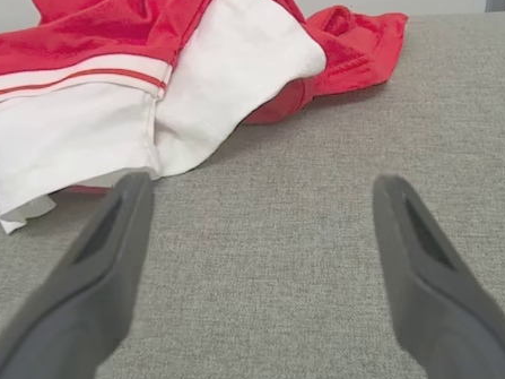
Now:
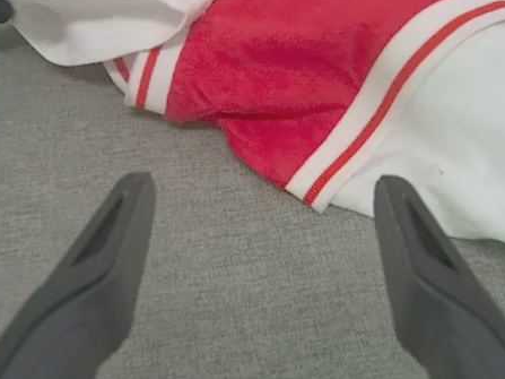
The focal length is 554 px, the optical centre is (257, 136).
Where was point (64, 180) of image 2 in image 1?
hidden
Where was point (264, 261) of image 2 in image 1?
out of view
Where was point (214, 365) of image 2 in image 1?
out of view
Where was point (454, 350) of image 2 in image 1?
on the gripper
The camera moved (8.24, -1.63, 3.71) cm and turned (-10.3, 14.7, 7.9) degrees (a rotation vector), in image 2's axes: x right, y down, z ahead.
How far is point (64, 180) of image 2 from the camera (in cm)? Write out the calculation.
Match in image 1: hidden, so can't triangulate
Depth ≈ 20.3 cm
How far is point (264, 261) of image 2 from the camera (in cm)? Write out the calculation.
Match in image 1: out of view, so can't triangulate
Depth ≈ 18.2 cm
